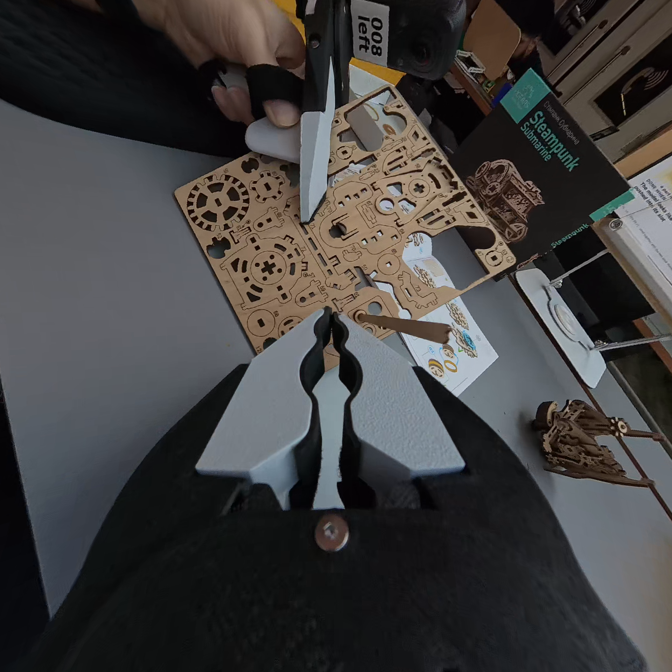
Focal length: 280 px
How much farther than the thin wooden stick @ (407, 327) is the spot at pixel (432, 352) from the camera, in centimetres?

14.1 cm

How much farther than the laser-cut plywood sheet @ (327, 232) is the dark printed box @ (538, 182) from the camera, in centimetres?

16.9 cm

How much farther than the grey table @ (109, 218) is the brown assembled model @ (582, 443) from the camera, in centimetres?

9.5 cm

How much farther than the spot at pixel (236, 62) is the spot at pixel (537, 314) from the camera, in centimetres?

28.2 cm

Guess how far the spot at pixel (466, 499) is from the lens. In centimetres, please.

5.9 cm

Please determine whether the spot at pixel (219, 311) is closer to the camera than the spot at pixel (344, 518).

No

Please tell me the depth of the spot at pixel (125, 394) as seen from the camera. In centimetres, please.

13.9 cm

